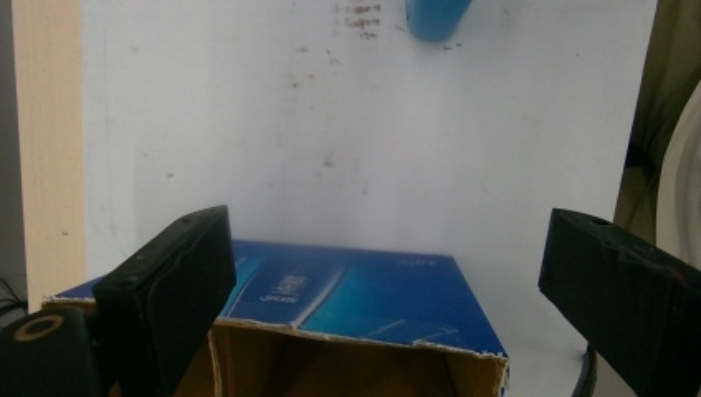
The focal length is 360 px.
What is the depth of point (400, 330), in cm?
18.7
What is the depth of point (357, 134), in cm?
32.3
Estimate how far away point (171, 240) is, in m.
0.08
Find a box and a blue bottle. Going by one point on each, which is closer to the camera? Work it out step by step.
Box: at (346, 321), depth ≈ 19.2 cm
Blue bottle: at (432, 23), depth ≈ 28.5 cm
Compare the depths: 19.2 < 28.5
Closer to the camera: box
